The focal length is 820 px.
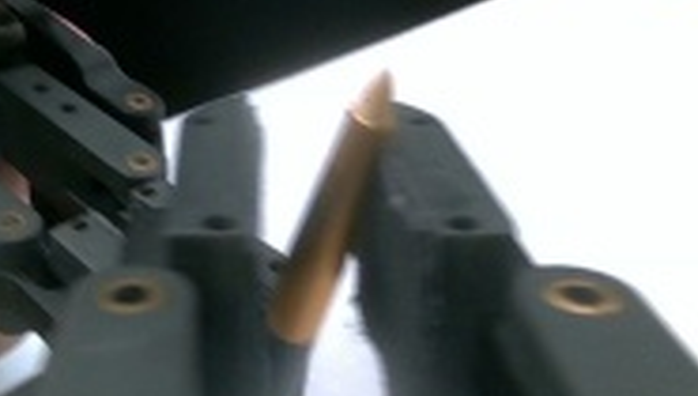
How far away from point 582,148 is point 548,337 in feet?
1.225

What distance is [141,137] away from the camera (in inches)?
6.50

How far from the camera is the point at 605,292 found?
0.076 m

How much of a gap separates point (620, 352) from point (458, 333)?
0.018 metres

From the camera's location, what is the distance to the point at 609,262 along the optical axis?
35.8 cm

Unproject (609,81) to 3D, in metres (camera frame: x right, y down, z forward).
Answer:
(0.143, -0.067, 0.478)

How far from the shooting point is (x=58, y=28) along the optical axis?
17.6 cm

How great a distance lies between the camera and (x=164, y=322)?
6.9 cm

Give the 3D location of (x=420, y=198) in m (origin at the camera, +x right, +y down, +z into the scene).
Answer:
(0.007, 0.000, 0.085)

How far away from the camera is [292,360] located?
116 mm

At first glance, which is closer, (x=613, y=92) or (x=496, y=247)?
(x=496, y=247)

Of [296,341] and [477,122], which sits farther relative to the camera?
[477,122]

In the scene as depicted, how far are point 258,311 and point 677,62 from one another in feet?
1.479

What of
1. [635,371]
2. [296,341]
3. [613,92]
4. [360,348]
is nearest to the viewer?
[635,371]

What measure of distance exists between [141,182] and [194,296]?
0.264 feet

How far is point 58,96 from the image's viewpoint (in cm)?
16.3

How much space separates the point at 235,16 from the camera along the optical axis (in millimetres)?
963

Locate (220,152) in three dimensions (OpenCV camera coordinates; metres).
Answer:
(-0.015, -0.005, 0.096)

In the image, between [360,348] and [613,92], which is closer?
[360,348]

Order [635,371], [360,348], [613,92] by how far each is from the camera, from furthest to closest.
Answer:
[613,92] → [360,348] → [635,371]

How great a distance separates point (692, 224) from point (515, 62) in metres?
0.183

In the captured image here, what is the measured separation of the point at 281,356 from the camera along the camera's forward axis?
11.4 cm

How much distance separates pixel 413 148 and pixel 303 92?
1.461ft
